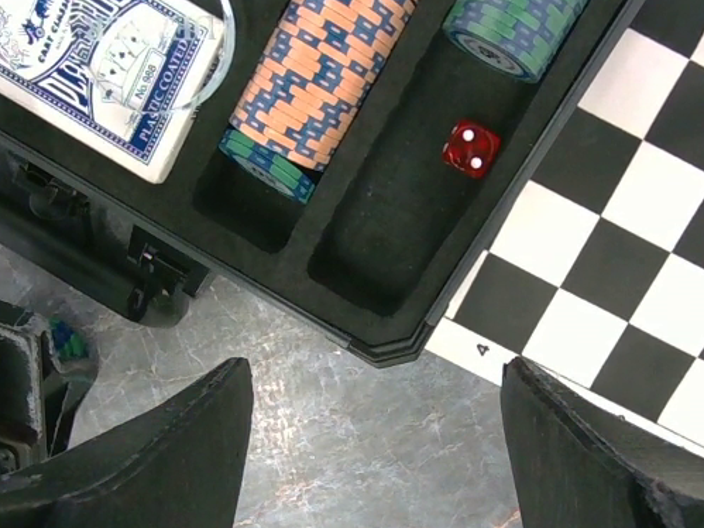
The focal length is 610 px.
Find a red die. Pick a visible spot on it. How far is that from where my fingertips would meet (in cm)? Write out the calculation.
Where the fingertips would meet: at (375, 369), depth ≈ 15.0 cm
Red die: at (474, 143), depth ≈ 23.3 cm
Forward = object depth - fingertip depth = 23.3 - 15.0 = 8.3 cm
Right of the fingertips ≈ 3.7 cm
Down from the fingertips ≈ -7.7 cm
Total distance = sqrt(forward^2 + right^2 + down^2) = sqrt(8.3^2 + 3.7^2 + (-7.7)^2) = 11.9 cm
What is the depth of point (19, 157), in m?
0.245
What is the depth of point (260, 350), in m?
0.307
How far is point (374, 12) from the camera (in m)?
0.204
